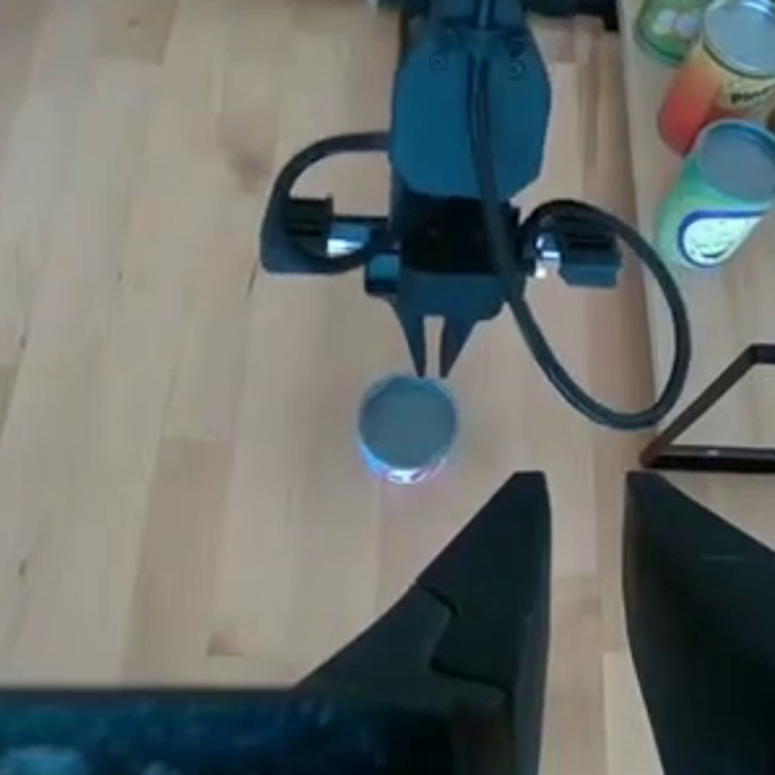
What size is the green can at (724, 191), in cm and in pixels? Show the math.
Real size ≈ 10.3 cm
Edge pixels: (687, 267), (758, 125)
Size in the image = √((758 - 687)² + (267 - 125)²) = 159 px
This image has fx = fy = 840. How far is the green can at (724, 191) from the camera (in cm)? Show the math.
Depth = focal length · real size / size in the image = 840 · 10.3 / 159 = 54.4 cm
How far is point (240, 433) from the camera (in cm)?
54.4
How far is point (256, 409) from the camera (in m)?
0.552
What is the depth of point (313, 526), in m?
0.526
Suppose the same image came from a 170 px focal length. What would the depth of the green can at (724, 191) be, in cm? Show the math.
Depth = focal length · real size / size in the image = 170 · 10.3 / 159 = 11.0 cm
